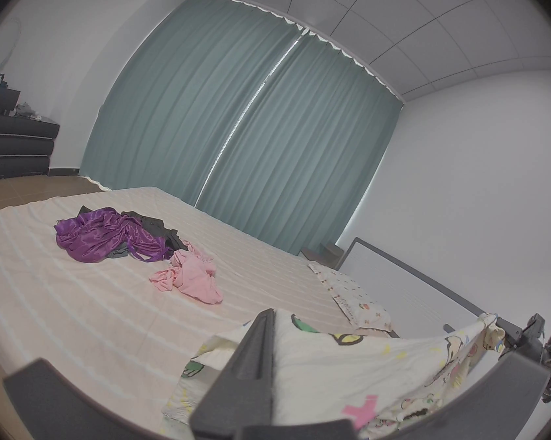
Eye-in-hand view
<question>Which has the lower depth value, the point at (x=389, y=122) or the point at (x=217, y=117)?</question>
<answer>The point at (x=217, y=117)</answer>
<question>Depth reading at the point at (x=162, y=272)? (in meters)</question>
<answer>0.48 m</answer>
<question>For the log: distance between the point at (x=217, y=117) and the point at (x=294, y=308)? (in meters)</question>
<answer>1.77 m</answer>
